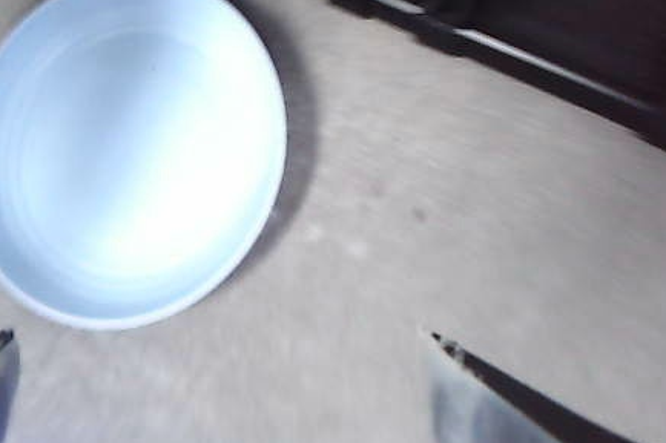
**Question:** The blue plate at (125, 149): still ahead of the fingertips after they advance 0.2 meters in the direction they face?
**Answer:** Yes.

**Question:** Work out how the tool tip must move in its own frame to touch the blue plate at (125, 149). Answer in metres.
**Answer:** left: 0.062 / down: 0.039 / forward: 0.279

